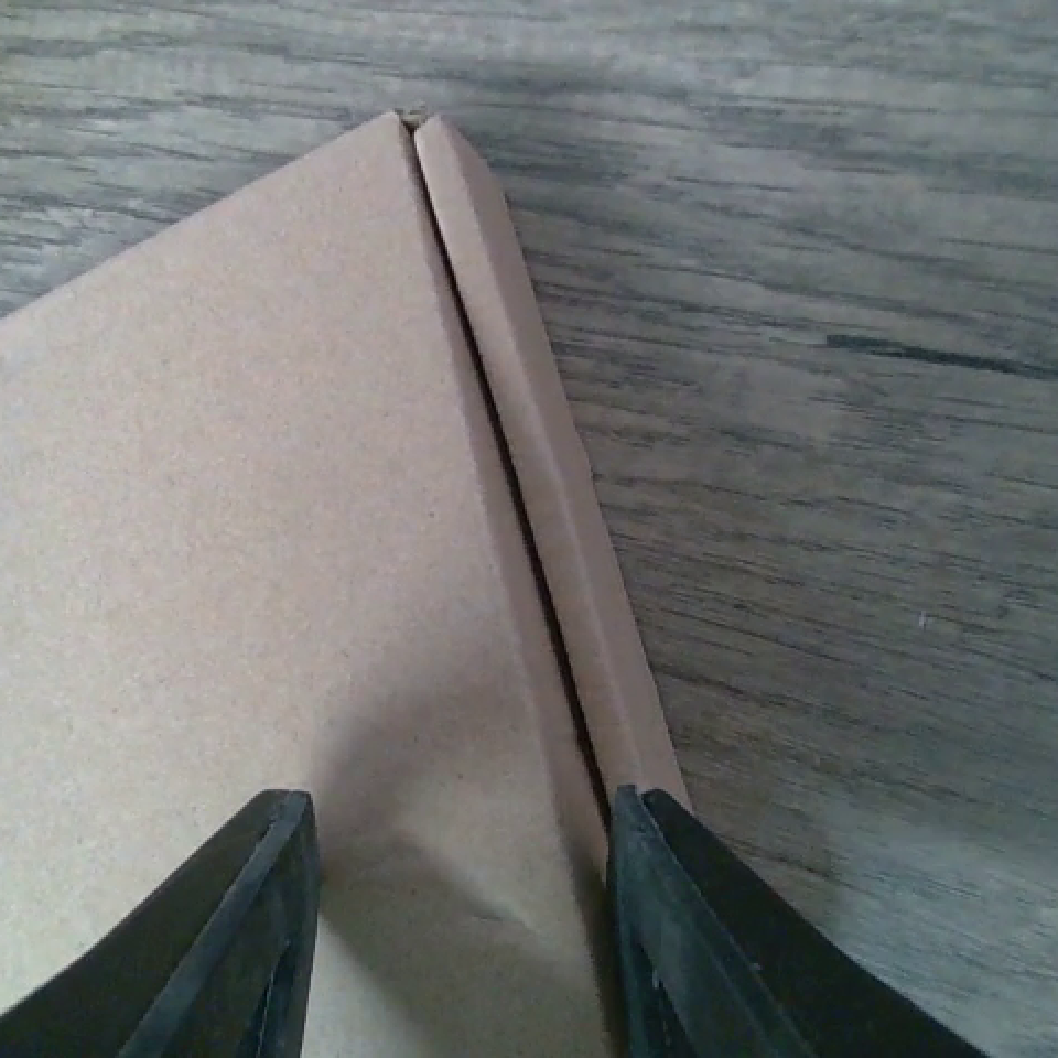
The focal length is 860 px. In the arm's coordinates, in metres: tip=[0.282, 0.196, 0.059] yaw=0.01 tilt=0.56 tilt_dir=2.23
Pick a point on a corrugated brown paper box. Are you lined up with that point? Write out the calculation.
Corrugated brown paper box: pixel (179, 545)
Going straight down, the gripper lands at: (461, 839)
Gap right in the image ≈ -0.045 m
Gap up in the image ≈ 0.031 m
Image right, in the arm's axes = (cos(yaw), sin(yaw)) = (cos(0.01), sin(0.01)) = (1.000, 0.010)
Image up, in the arm's axes = (-sin(yaw), cos(yaw)) = (-0.010, 1.000)
Move = gap right × image right + gap up × image up = -0.045 × (1.000, 0.010) + 0.031 × (-0.010, 1.000) = (-0.045, 0.031) m
Goal = tip + move = (0.282, 0.196) + (-0.045, 0.031) = (0.237, 0.227) m
Length of the move = √((-0.045)² + 0.031²) = 0.055 m
Lined up (within 0.02 m)? 0.055 ≥ 0.02, so no
